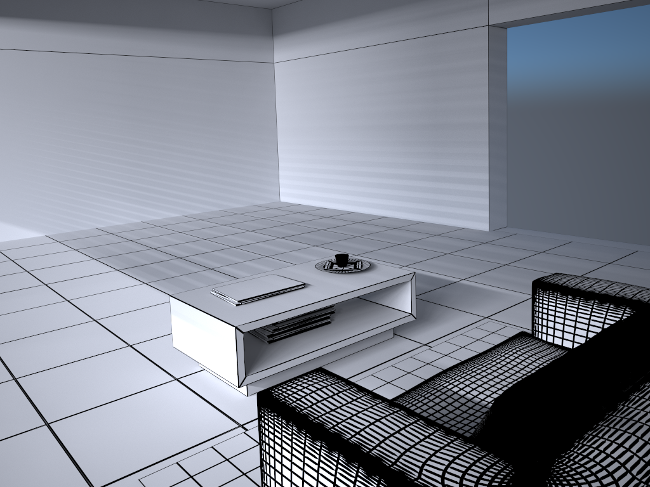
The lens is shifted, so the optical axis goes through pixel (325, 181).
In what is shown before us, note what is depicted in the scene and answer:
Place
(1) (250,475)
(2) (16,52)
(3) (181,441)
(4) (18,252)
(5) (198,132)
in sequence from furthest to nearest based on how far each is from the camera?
(5) (198,132) > (2) (16,52) > (4) (18,252) > (3) (181,441) > (1) (250,475)

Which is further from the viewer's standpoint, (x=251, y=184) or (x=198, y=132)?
(x=251, y=184)

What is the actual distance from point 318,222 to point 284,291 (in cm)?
418

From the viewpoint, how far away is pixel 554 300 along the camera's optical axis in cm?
234

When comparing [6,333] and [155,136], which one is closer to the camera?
[6,333]

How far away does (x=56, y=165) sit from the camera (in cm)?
687

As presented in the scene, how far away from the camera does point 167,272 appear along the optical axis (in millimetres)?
4899

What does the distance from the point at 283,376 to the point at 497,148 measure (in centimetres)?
424

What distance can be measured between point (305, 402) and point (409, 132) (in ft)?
18.7

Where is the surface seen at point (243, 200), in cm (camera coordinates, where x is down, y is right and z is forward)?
(29, -126, 866)

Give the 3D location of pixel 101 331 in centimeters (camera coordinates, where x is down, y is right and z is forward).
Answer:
(94, -141, 352)

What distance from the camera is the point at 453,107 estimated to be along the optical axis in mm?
6370

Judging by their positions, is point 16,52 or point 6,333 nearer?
point 6,333

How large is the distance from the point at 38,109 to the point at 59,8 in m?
1.26

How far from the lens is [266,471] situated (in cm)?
149

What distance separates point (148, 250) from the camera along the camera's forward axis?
5.78m

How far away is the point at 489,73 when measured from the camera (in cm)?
599

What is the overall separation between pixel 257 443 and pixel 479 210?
4541mm

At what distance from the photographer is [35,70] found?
6.66m

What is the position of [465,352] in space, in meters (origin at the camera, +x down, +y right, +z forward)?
(0.92, 0.75, 3.00)

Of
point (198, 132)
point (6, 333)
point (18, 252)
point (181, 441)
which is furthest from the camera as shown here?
point (198, 132)

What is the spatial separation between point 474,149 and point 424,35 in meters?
1.49

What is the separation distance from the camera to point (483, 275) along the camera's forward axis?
4.46m
